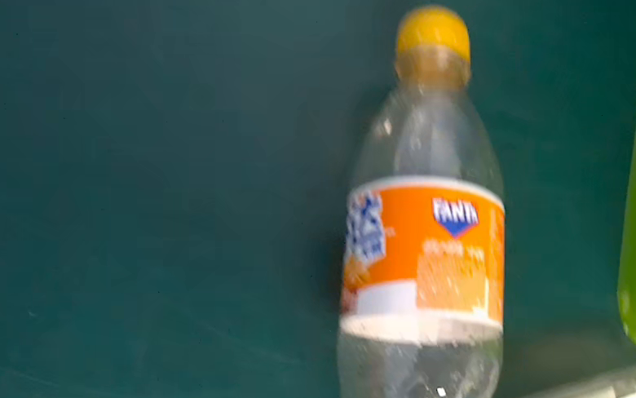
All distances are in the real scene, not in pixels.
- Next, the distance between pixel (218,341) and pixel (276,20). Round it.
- Approximately 0.13 m.
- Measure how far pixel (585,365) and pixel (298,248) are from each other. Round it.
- Approximately 0.15 m.
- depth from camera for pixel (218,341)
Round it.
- Approximately 0.21 m.
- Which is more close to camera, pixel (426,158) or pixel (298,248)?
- Pixel (426,158).
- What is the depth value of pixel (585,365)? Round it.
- Approximately 0.25 m.
